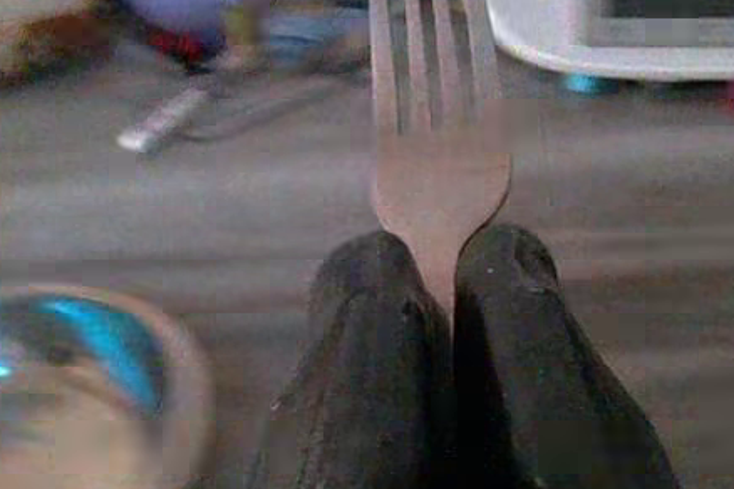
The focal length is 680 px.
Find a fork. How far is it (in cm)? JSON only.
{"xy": [441, 169], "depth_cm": 10.9}
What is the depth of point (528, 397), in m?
0.063
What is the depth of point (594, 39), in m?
0.384
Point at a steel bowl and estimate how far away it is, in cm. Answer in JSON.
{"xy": [25, 442], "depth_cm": 18.8}
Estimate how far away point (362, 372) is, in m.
0.064
